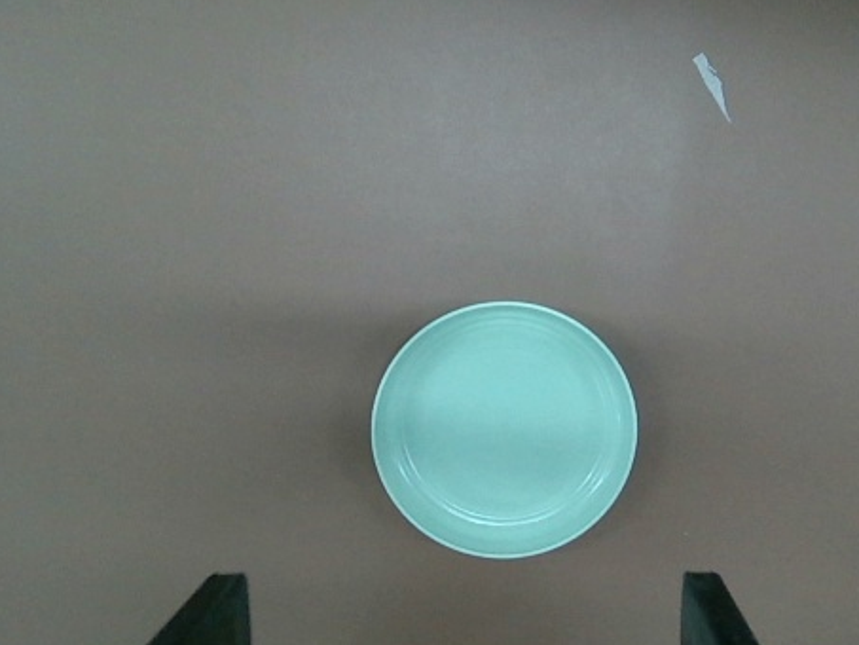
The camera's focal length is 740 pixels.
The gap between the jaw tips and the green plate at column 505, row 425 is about 0.400 m.
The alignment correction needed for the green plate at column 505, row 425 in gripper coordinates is 0.003 m to the right and 0.060 m down.
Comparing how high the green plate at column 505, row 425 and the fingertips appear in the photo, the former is higher.
